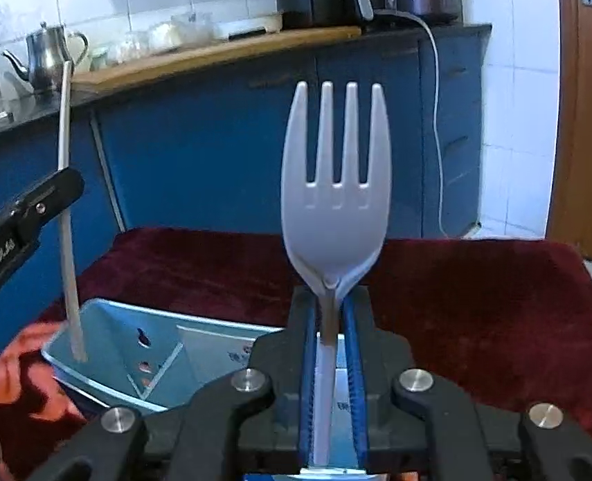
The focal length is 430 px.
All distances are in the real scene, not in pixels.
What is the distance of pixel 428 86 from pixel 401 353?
3.793ft

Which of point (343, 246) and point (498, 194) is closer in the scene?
point (343, 246)

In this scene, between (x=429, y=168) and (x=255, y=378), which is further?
(x=429, y=168)

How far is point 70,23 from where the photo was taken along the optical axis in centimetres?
88.7

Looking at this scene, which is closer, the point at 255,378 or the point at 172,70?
the point at 255,378

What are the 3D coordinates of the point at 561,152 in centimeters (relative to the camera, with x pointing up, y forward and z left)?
(26.8, 117.0, -86.7)

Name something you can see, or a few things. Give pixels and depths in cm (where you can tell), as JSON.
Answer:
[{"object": "white plastic fork", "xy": [334, 189]}, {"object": "dark red cloth", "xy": [492, 306], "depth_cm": 35.3}]

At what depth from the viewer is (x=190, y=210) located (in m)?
0.755

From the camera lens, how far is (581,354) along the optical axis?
0.275 m

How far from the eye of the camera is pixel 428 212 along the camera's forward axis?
130.2cm

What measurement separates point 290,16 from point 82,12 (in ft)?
1.911

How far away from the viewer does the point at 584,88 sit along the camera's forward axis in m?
1.016

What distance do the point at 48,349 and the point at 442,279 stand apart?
0.347 meters

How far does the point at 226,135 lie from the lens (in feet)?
2.462

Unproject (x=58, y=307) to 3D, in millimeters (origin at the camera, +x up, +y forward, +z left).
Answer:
(-83, 430, 272)

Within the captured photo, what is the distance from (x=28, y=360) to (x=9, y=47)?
866 mm

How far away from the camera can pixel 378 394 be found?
0.079 m

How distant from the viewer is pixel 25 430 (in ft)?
0.920
